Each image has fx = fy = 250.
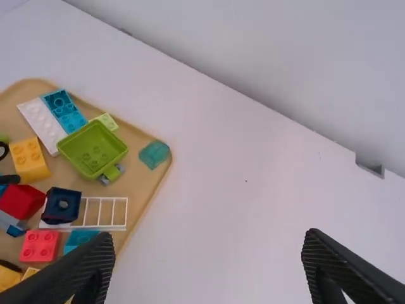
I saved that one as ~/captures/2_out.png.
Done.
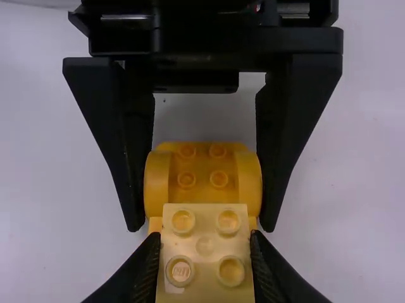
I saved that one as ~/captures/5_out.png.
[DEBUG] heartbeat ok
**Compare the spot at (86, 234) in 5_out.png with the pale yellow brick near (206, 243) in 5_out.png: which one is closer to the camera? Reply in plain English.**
The pale yellow brick near (206, 243) in 5_out.png is closest.

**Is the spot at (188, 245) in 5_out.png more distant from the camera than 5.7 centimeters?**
Yes.

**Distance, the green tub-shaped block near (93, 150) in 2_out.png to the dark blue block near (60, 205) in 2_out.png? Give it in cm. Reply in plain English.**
It's about 9.0 centimeters.

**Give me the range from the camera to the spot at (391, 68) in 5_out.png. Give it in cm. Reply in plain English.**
Close to 19.3 centimeters.

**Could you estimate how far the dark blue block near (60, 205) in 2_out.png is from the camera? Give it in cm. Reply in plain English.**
Maybe 27.1 centimeters.

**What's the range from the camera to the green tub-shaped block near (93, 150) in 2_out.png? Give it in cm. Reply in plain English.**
Somewhere near 33.6 centimeters.

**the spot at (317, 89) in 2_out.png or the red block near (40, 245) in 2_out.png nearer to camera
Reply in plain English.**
The nearer one is the red block near (40, 245) in 2_out.png.

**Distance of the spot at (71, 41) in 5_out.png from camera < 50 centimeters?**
Yes.

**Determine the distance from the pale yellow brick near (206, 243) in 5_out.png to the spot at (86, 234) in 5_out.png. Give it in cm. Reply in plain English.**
Straight line: 8.2 centimeters.

